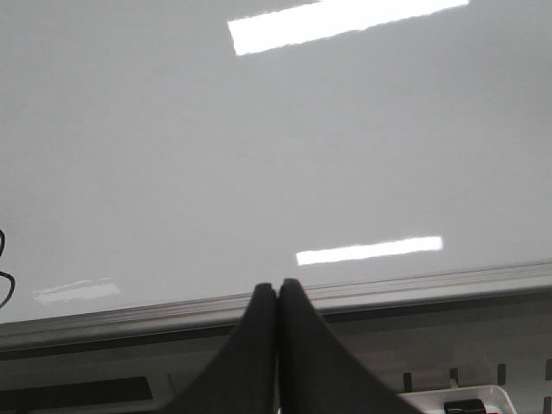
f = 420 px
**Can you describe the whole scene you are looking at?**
A large, plain pale grey surface fills most of the view, with bright white strips on it. A metallic rail runs along its lower edge, with a darker grey area and some black items below. A dark, pointed shape, probably part of your gripper, rises from the bottom centre.

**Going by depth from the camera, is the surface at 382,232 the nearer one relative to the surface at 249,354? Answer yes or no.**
no

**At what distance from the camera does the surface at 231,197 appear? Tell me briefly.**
Close to 33.3 cm.

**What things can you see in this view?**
I can see a pale panel-like surface with bright strips, a metallic rail, a thin black curved shape at the left edge, a dark pointed shape and some black items at the bottom.

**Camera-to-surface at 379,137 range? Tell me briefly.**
Looks like 32.5 cm.

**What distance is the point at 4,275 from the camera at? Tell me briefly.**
35.0 cm.

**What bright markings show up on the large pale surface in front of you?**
Bright white strips of light

